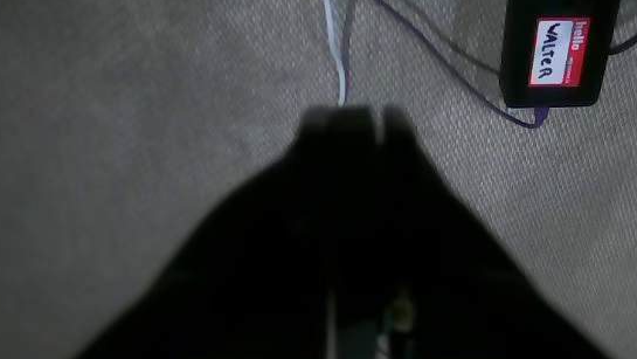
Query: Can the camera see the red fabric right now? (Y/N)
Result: N
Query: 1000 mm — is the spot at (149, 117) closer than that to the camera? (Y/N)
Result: Y
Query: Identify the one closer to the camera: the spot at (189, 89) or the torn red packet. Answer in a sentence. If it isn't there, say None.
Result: None
